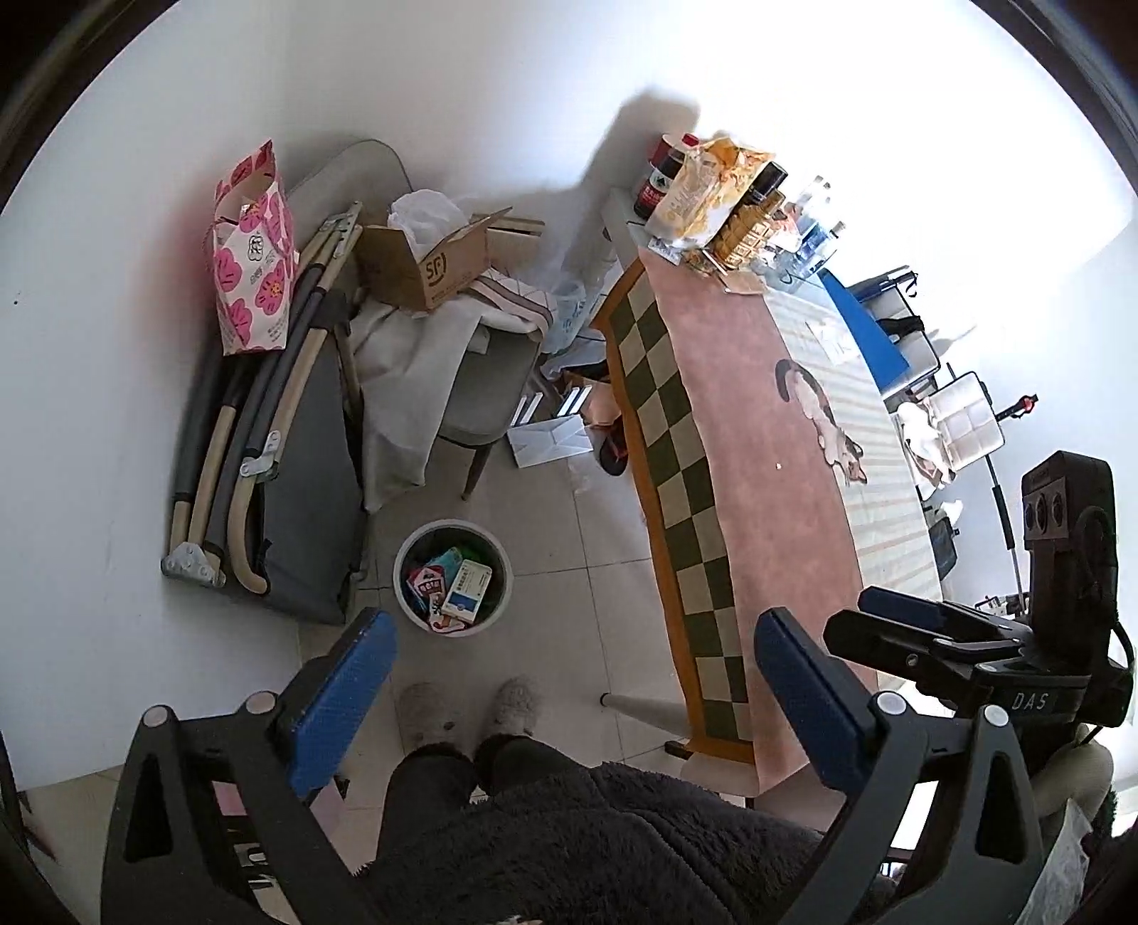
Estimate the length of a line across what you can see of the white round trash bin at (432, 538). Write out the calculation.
Physical size: about 24.9 cm
Edges: (432, 522), (472, 635)
Apparent size = sqrt((472 - 432)^2 + (635 - 522)^2) = 120 px
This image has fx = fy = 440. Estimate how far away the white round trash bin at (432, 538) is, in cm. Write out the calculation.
Depth = focal length * physical size / apparent size = 440 * 24.9 / 120 = 91.3 cm
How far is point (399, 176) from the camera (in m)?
0.681
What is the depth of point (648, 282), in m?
0.730
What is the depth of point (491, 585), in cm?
94.0
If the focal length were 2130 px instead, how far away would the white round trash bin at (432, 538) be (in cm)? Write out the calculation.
Depth = focal length * physical size / apparent size = 2130 * 24.9 / 120 = 442.0 cm
